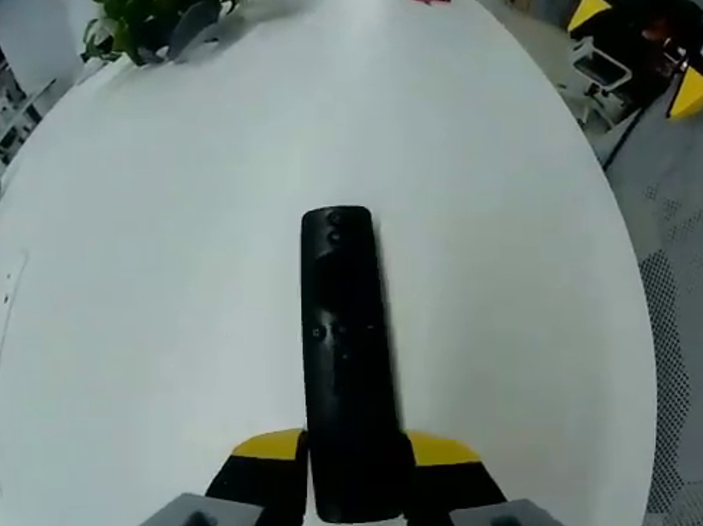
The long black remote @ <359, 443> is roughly 3.5 cm across.
